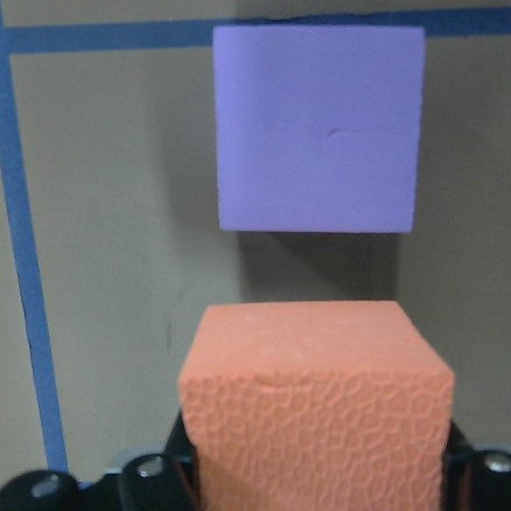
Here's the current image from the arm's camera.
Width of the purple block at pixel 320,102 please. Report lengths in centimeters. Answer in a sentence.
Measured across, the purple block at pixel 320,102 comes to 5.7 centimeters.
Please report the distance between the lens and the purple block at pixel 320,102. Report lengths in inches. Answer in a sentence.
The estimated depth of the purple block at pixel 320,102 from the camera is 5.9 inches.
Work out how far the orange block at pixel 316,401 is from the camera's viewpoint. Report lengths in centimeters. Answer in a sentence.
Seen from the camera, the orange block at pixel 316,401 lies at a depth of 11.8 centimeters.
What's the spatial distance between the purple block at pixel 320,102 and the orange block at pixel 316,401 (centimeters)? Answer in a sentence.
The Euclidean distance from the purple block at pixel 320,102 to the orange block at pixel 316,401 measures 8.3 centimeters.
